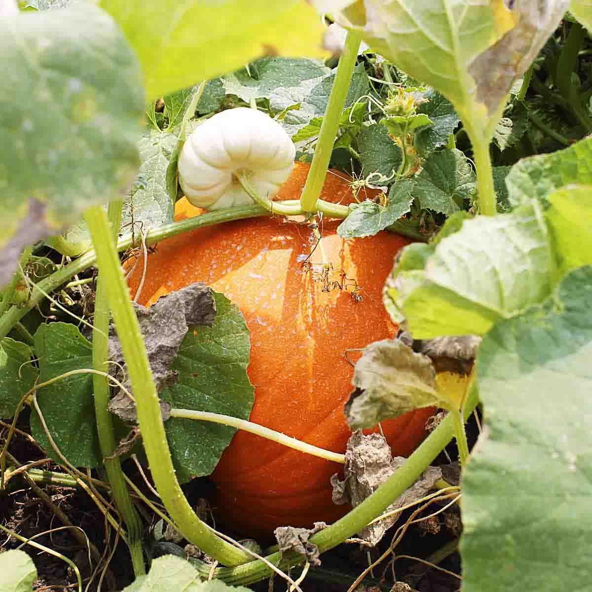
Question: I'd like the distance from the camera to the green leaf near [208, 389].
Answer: 101.7 cm

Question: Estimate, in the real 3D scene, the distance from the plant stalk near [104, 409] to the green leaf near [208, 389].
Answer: 9.4 cm

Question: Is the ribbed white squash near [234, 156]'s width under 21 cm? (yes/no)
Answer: yes

